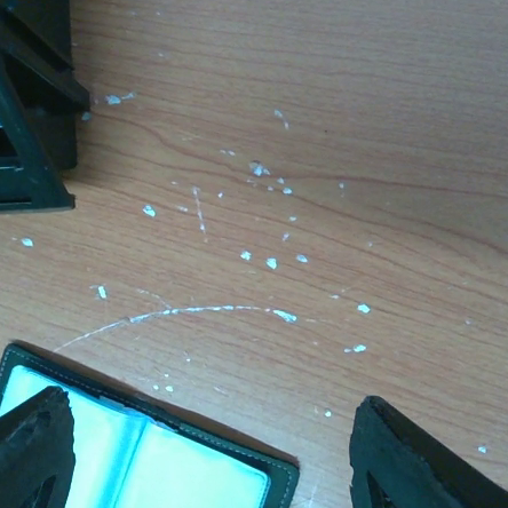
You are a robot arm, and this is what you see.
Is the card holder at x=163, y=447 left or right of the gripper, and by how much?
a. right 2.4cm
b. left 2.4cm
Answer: b
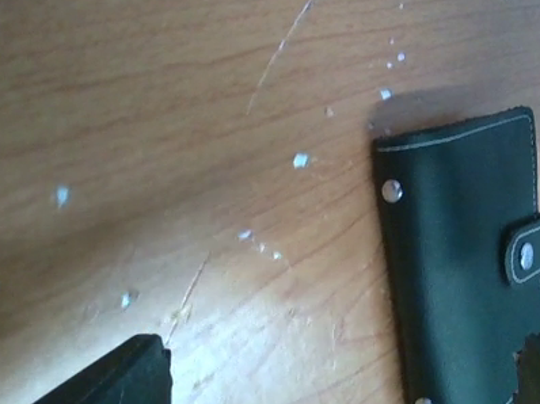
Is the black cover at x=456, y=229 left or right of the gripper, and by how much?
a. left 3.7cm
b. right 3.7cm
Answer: b
